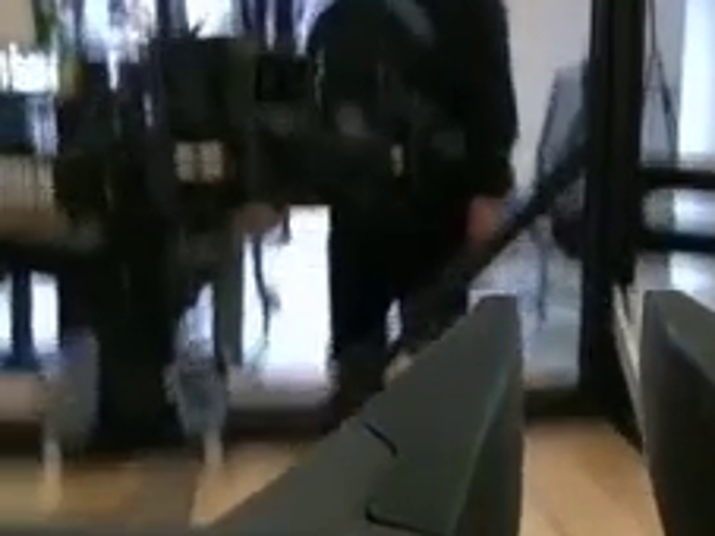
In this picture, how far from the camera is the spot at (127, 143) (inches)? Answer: 25.3
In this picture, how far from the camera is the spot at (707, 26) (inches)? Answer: 146.4
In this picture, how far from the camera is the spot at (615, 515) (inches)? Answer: 26.7
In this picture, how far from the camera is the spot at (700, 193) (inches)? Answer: 35.6
